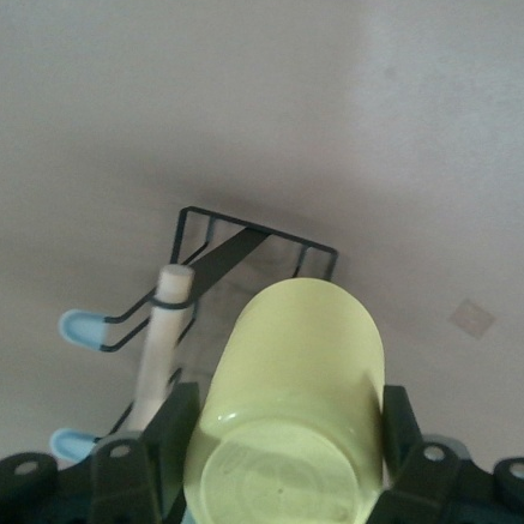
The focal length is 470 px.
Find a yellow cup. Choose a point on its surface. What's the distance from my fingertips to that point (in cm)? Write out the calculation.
Where the fingertips would meet: at (293, 407), depth ~ 16.4 cm
Yellow cup: at (289, 404), depth ~ 12.0 cm
Ahead = object depth - fingertip depth = 12.0 - 16.4 = -4.4 cm
Right of the fingertips ~ 0.2 cm
Down from the fingertips ~ -1.6 cm
Distance = sqrt(ahead**2 + right**2 + down**2) = sqrt((-4.4)**2 + 0.2**2 + (-1.6)**2) = 4.7 cm
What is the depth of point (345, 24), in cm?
33.7
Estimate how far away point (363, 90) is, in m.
0.344
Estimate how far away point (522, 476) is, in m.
0.102
